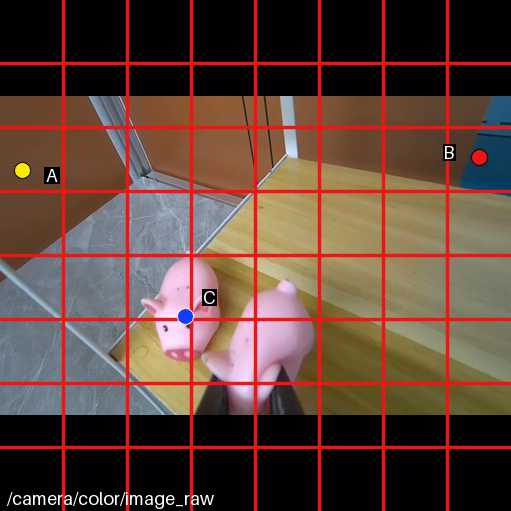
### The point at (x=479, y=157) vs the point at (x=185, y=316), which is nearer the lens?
the point at (x=185, y=316)

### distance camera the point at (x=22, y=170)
17.9 inches

